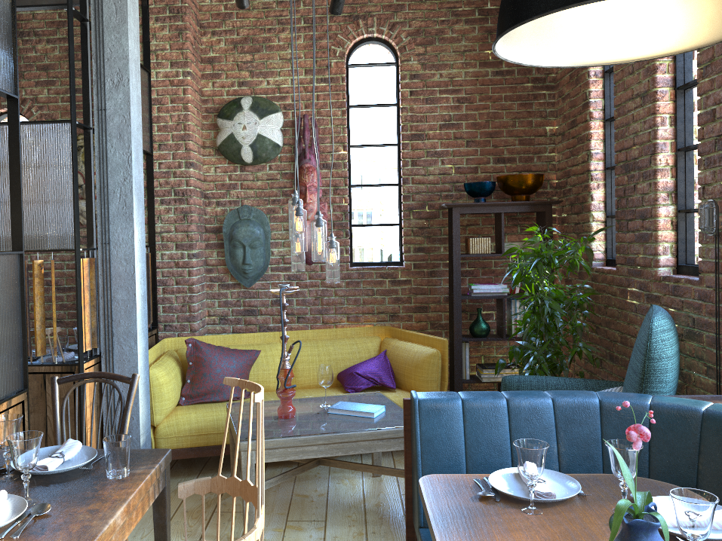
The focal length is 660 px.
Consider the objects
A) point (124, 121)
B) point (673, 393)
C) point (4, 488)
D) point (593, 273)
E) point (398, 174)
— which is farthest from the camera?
point (398, 174)

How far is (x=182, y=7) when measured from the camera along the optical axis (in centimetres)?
464

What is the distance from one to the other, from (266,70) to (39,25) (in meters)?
1.83

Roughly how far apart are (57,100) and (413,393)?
3.92 meters

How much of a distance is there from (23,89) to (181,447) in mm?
3132

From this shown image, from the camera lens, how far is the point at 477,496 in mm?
2057

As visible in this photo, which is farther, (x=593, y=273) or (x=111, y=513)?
(x=593, y=273)

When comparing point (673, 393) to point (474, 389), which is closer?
point (673, 393)

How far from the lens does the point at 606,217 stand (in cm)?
445

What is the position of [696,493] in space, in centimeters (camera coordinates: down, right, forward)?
(51, 77, 161)

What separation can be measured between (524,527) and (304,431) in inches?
62.3

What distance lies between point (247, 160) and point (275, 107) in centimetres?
45

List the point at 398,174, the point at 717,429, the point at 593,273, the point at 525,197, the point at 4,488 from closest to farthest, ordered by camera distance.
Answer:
the point at 4,488 → the point at 717,429 → the point at 593,273 → the point at 525,197 → the point at 398,174

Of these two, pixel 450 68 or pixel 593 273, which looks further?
pixel 450 68

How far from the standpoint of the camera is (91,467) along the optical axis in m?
2.10

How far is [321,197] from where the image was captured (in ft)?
16.6

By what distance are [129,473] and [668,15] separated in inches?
76.8

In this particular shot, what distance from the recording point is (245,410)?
3.66 m

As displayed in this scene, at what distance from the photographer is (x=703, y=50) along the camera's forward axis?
9.90 ft

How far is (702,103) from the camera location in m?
3.05

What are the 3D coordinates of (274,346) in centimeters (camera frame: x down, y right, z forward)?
(55, -63, 478)

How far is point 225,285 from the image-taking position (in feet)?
16.7

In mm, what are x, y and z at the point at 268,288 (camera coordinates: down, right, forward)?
(137, -719, 5112)
